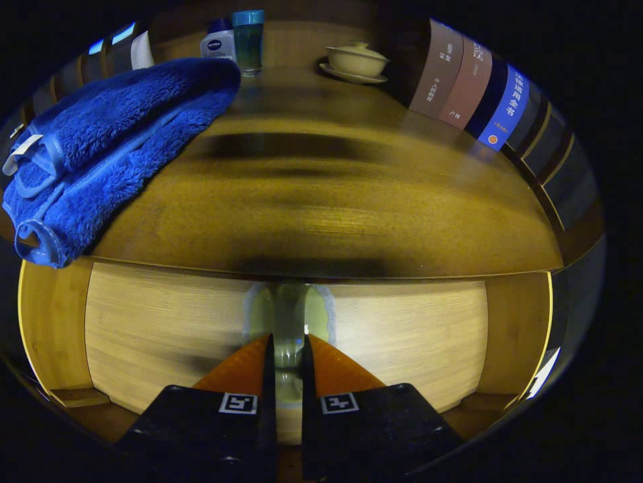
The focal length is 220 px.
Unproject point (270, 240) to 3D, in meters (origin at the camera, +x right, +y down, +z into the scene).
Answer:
(-0.018, 0.000, 0.075)

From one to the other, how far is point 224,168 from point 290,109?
7.6 cm

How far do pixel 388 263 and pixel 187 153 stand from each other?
114mm

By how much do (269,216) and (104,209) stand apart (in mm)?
75

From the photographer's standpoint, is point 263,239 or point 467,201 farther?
point 467,201

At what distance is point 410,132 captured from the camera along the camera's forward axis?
0.422 ft

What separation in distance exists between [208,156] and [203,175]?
1.6 centimetres

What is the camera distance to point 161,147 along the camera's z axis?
80mm

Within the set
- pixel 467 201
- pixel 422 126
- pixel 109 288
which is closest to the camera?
pixel 109 288

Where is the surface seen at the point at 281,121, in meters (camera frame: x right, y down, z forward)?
(-0.021, -0.083, 0.111)

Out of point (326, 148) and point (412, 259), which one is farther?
point (326, 148)

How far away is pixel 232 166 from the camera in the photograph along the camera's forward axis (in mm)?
88

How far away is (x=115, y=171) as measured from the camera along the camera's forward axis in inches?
2.32

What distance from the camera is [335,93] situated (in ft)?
0.486

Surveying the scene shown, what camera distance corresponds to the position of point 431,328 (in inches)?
3.20

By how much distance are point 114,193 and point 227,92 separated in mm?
116

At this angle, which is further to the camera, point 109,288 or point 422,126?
point 422,126

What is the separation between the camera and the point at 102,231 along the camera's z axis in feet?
0.207

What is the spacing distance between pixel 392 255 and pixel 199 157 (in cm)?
10.3

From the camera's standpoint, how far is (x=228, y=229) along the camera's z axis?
74 mm

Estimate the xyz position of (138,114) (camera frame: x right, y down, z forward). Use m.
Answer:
(-0.083, -0.074, 0.058)

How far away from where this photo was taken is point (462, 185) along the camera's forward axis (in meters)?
0.110

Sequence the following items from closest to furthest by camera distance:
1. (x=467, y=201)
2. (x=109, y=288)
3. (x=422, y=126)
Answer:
(x=109, y=288), (x=467, y=201), (x=422, y=126)
